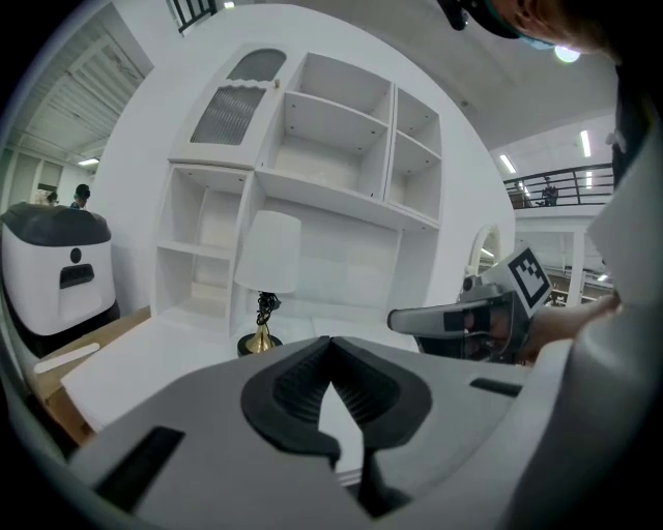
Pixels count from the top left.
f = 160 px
pixel of the lamp: 264,277
